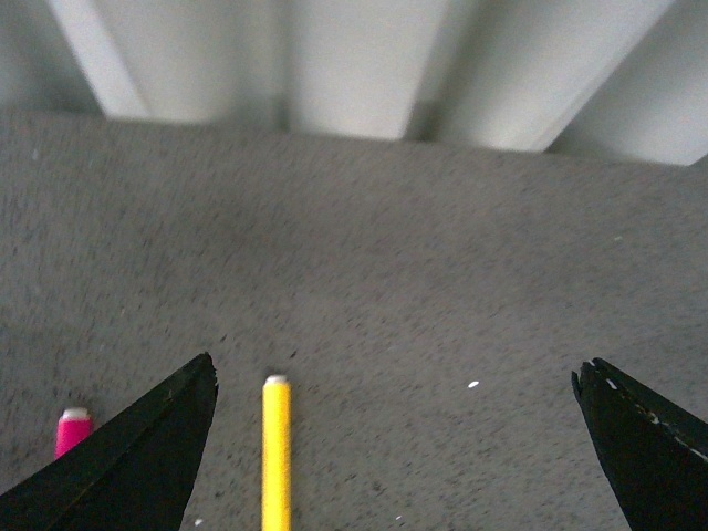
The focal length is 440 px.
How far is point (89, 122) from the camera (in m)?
0.360
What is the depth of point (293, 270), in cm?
33.6
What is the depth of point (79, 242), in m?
0.319
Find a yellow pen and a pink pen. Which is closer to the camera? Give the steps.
Yellow pen: at (277, 387), depth ≈ 29.1 cm
Pink pen: at (74, 426), depth ≈ 26.5 cm
Compare the depths: 26.5 < 29.1
Closer to the camera: pink pen
